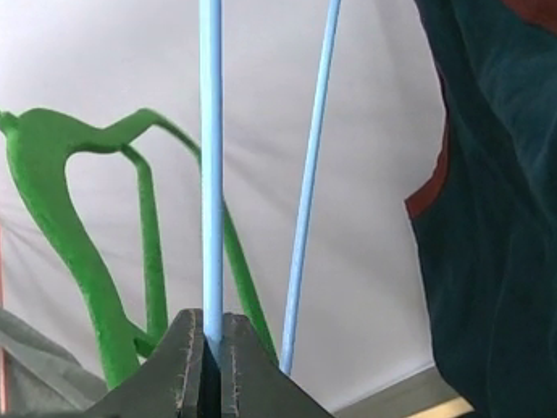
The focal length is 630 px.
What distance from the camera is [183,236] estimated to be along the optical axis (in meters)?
0.520

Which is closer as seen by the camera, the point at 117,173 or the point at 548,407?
the point at 548,407

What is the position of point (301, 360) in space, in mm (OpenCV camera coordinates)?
(22, 153, 629)

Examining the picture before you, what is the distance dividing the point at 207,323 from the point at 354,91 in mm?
377

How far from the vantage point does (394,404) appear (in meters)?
0.641

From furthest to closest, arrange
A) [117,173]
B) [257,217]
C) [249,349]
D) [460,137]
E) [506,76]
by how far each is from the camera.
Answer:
[257,217] → [117,173] → [460,137] → [506,76] → [249,349]

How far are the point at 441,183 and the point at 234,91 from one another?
0.161 meters

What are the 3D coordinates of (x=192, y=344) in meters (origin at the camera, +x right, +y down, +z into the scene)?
(-0.016, 0.026, 0.118)

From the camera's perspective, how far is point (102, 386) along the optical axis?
0.415 metres

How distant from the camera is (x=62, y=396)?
39.5 centimetres

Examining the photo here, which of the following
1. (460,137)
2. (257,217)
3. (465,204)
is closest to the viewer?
(460,137)

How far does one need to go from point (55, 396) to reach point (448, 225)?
30.0cm

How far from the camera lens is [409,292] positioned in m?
0.596

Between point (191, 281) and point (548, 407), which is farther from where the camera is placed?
point (191, 281)

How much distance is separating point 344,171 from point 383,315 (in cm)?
16.9

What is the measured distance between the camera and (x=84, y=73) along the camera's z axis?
434 millimetres

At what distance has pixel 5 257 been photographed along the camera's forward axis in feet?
1.667

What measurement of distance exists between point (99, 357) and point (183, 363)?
519mm

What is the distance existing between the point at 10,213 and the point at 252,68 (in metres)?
0.222

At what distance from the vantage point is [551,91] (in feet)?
0.779

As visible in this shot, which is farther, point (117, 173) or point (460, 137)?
point (117, 173)

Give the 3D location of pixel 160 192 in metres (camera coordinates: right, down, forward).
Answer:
(-0.093, -0.012, 0.494)

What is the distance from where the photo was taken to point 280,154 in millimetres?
493
